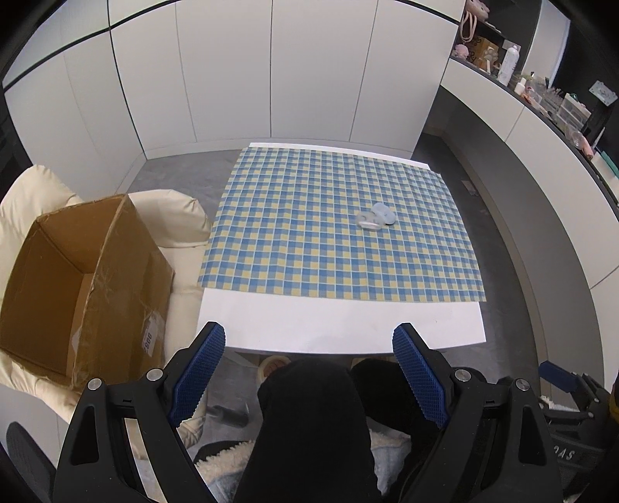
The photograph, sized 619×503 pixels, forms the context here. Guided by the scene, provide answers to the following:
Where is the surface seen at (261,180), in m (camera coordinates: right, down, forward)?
(-0.108, -0.189, 0.521)

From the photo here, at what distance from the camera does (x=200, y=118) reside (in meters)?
1.076

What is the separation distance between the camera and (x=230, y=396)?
2.192 ft

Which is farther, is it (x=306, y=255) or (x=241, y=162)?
(x=241, y=162)

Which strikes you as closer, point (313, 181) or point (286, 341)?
point (286, 341)

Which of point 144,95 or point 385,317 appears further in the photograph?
point 144,95

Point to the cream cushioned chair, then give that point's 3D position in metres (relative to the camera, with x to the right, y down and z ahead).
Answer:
(181, 217), at (-0.248, -0.088, 0.415)

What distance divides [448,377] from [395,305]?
1.119 feet

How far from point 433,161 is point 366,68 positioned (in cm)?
88.1

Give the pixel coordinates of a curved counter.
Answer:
[541,128]

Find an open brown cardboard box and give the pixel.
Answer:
(81, 286)

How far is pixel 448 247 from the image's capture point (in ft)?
1.537

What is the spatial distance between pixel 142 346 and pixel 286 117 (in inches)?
49.64

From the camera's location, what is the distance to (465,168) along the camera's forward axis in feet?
4.774

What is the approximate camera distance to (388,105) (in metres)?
1.045

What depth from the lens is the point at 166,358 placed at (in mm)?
352

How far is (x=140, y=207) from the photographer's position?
1.259 feet

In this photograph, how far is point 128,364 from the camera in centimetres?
23.2

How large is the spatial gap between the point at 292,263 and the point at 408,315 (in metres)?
0.224

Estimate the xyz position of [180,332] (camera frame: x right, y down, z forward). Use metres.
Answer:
(-0.236, 0.130, 0.380)
